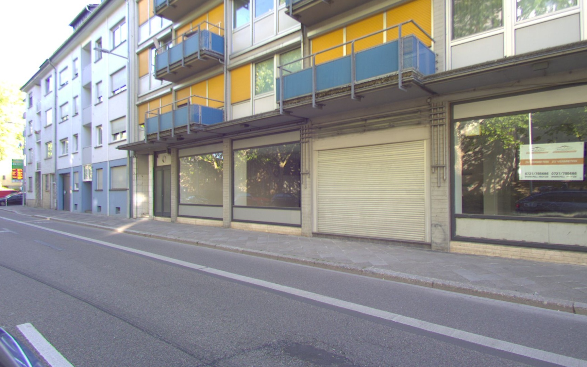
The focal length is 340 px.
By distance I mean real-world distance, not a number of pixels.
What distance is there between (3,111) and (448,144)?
93161 mm

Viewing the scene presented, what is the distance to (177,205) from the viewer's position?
15737mm

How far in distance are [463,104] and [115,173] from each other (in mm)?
19499

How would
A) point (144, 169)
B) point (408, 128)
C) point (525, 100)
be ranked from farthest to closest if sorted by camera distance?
point (144, 169) > point (408, 128) > point (525, 100)

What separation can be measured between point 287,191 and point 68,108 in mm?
19139

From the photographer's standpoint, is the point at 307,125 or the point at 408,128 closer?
the point at 408,128

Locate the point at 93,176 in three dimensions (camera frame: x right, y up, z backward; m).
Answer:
(-13.46, 0.45, -22.77)

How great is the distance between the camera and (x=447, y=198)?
7707mm

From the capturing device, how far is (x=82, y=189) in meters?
24.5

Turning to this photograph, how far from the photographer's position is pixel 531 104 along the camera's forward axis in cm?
678

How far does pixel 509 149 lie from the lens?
1307cm

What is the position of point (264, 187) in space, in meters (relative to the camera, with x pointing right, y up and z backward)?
(-1.72, -0.21, -19.84)

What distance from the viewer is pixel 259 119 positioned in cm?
1055

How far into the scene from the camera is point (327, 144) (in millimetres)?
10060

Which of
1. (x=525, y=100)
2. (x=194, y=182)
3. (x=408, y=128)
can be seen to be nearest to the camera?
(x=525, y=100)

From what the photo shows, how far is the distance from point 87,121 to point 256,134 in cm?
1790

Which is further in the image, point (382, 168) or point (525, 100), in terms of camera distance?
point (382, 168)

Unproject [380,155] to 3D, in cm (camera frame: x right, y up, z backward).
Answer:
(229, 73, -896)

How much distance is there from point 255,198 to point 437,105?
12997mm

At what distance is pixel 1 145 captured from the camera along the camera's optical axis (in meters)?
72.7

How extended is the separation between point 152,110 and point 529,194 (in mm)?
19894

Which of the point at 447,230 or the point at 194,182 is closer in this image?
the point at 447,230

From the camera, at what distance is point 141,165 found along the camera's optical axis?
18.5 m
